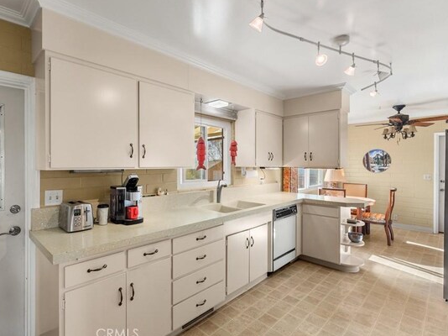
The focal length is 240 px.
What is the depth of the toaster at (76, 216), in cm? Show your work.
Edges: (58, 216), (93, 216)
True size ≈ 25.9 cm
Apparent size = 93 - 58 = 35 px
Distance from the camera = focal length * true size / apparent size = 240 * 25.9 / 35 = 177.6 cm
